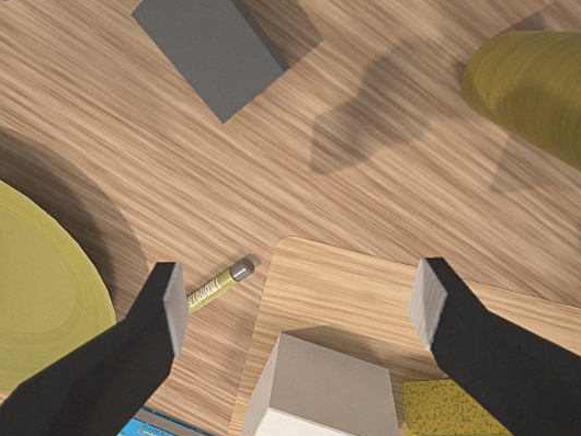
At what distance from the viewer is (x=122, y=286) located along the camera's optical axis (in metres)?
0.20

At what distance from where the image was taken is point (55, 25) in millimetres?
143

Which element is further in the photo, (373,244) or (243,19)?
(373,244)

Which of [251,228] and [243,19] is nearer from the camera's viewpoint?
[243,19]

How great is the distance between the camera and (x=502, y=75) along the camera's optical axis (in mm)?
107

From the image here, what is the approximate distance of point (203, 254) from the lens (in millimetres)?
189

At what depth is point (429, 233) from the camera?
0.17 meters

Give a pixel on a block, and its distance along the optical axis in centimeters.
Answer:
[209,35], 11.9 centimeters

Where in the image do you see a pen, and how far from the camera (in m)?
(220,284), 0.186 m

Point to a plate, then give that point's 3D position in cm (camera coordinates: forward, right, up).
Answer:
(24,278), at (20.4, -15.4, -3.5)

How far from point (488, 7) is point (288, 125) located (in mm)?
82

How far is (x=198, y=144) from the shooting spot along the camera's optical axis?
16.0 centimetres

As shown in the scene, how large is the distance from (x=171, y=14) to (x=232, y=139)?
0.05 m

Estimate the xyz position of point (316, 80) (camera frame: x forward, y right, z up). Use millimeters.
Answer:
(143, 10, 55)

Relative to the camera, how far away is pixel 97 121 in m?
0.16

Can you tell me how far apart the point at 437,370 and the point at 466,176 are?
0.388 ft

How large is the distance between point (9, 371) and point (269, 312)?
0.574ft

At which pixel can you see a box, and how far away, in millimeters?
[317, 413], 173 millimeters

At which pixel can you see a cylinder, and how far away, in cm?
(560, 96), 8.0 cm

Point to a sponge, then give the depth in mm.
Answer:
(456, 433), 184 mm

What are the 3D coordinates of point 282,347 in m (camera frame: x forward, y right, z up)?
(0.198, -0.005, -0.071)

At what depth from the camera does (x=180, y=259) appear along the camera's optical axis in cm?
19.2
